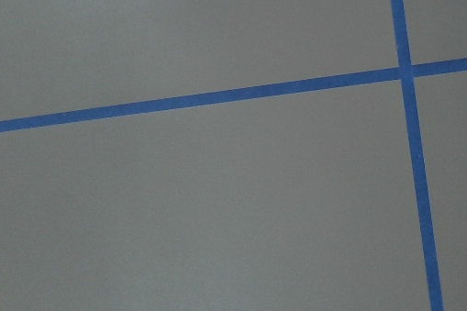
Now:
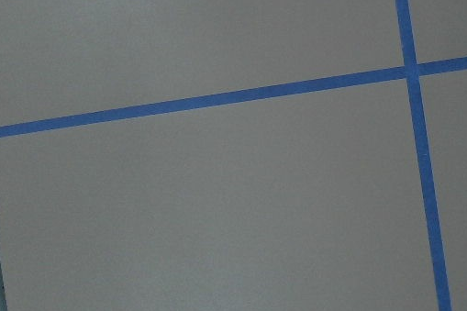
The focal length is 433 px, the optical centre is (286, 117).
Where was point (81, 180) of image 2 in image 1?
[72, 178]
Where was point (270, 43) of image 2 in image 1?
[265, 42]
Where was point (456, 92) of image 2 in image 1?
[450, 93]
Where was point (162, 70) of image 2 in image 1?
[156, 67]
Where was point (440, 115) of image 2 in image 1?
[434, 116]
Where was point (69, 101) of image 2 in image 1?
[60, 97]
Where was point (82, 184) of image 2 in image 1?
[72, 182]
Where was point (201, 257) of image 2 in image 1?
[193, 256]
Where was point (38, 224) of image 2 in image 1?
[27, 222]
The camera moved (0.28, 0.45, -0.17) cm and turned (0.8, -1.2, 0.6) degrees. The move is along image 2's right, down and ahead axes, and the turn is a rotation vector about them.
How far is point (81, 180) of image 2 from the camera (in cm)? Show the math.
In image 1: (72, 178)
Lens distortion: small
With the camera's turn undone = (72, 178) rotated by (-0.8, 1.2, -0.6) degrees = (83, 186)
Disparity in y = 186 − 180 = 6 px, too small to triangulate
Depth ≈ 39.2 cm
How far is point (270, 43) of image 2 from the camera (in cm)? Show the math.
In image 1: (265, 42)
Lens distortion: small
With the camera's turn undone = (265, 42) rotated by (-0.8, 1.2, -0.6) degrees = (273, 48)
Disparity in y = 48 − 43 = 5 px, too small to triangulate
Depth ≈ 37.1 cm
